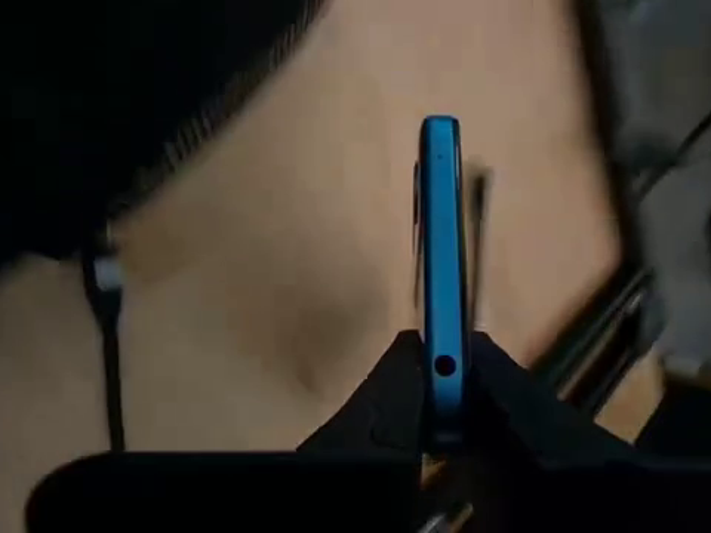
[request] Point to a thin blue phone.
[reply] 440,252
